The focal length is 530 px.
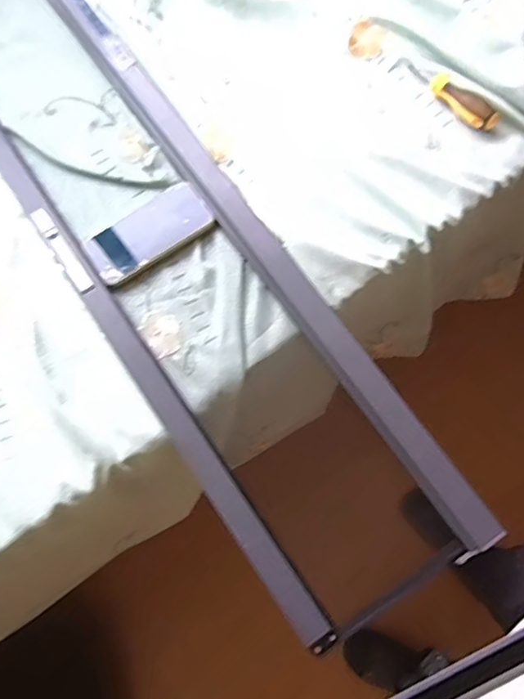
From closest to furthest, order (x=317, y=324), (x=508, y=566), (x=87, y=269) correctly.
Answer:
1. (x=317, y=324)
2. (x=87, y=269)
3. (x=508, y=566)

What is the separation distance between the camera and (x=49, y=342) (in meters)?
0.675

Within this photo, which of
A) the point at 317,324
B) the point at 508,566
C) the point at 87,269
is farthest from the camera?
the point at 508,566

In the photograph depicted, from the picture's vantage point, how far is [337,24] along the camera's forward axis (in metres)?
0.813

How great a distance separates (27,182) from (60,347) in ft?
0.816

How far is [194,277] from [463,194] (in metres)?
0.368

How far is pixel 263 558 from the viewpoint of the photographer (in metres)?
0.568

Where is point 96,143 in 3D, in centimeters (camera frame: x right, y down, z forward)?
(-22.3, -27.8, 78.6)

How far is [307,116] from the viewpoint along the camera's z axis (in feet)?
2.538

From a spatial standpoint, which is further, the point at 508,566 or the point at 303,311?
the point at 508,566

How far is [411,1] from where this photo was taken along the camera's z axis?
31.39 inches

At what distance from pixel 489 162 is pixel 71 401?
621 mm

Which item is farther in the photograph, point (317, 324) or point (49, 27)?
point (49, 27)

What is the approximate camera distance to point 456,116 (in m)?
0.741

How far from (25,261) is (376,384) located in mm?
466

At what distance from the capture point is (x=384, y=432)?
1.920 ft

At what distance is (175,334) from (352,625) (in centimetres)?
39.6

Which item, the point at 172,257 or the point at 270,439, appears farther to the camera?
the point at 270,439

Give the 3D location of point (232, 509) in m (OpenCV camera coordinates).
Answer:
(-0.031, 0.179, 0.585)

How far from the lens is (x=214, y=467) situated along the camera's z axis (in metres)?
0.605

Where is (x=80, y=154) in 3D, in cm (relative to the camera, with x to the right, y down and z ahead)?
(-24.2, -26.0, 77.9)

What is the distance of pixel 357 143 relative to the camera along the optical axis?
29.31 inches

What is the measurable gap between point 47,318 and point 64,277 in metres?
0.058
